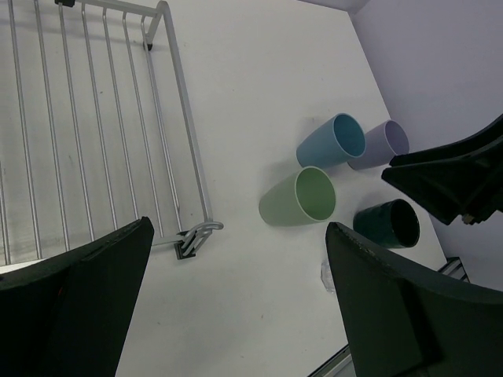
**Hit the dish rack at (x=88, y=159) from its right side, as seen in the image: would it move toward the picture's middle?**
no

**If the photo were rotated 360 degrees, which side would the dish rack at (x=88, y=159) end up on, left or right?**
left

